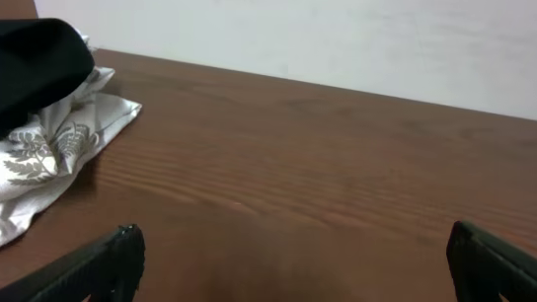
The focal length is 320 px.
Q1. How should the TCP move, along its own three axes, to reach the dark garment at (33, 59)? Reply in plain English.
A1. To get to the dark garment: 0.229 m left, 0.000 m up and 0.207 m forward.

